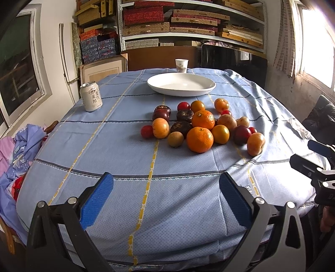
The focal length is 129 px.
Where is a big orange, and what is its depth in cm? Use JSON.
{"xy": [200, 140], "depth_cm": 20.4}
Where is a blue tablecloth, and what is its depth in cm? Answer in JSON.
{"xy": [126, 146], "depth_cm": 24.3}
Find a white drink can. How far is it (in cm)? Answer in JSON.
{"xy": [91, 96], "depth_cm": 33.6}
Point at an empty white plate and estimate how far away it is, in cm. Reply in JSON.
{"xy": [181, 84], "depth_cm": 51.0}
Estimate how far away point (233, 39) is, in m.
1.082
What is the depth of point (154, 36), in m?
1.173
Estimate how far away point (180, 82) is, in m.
0.522
